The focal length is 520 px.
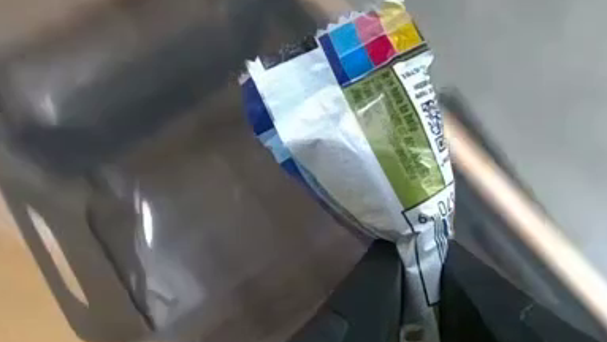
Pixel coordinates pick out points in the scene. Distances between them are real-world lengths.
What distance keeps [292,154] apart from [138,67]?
32.5 cm

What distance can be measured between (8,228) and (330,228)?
0.656 ft

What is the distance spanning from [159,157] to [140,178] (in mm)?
18

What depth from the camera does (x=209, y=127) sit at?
1.190 ft

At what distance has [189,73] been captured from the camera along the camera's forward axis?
0.384 meters

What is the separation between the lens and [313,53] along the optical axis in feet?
0.309

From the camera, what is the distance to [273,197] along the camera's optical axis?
1.106ft

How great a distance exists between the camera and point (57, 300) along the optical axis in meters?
0.317

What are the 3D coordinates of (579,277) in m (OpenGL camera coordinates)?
(0.134, -0.052, -0.236)

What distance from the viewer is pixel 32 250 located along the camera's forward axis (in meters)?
0.332

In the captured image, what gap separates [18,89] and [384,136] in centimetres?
36.8

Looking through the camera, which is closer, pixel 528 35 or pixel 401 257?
pixel 401 257

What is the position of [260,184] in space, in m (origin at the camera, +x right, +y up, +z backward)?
(-0.027, -0.009, -0.342)

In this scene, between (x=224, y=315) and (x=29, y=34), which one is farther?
(x=29, y=34)

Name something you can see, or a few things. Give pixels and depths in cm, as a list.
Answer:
- granola bar (363, 121): 9.1 cm

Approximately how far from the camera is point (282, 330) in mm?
299

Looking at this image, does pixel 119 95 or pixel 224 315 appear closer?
pixel 224 315

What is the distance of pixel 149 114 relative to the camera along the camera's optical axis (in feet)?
1.215
